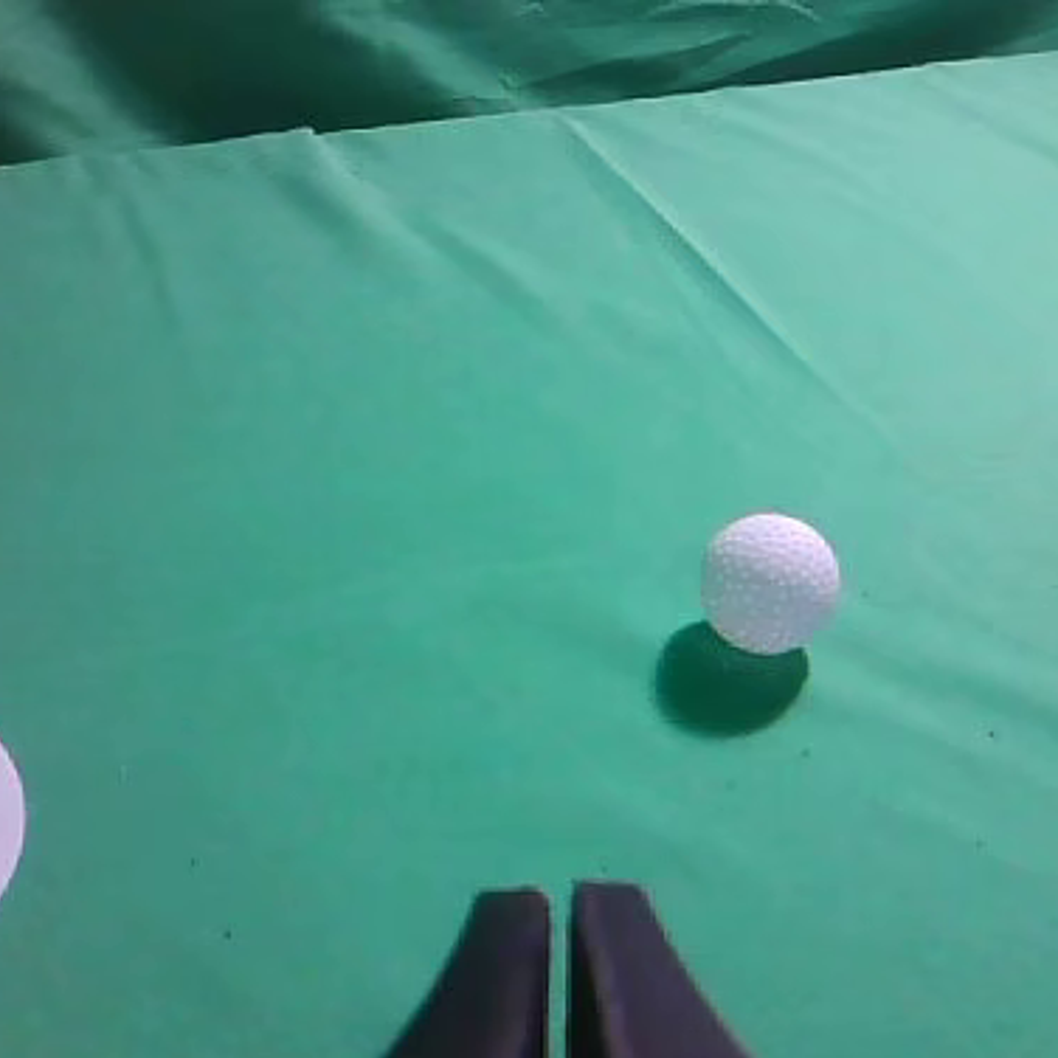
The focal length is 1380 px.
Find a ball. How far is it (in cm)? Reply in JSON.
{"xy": [772, 592], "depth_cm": 37.6}
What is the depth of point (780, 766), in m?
0.367
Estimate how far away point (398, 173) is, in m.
0.652
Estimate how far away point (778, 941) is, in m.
0.325
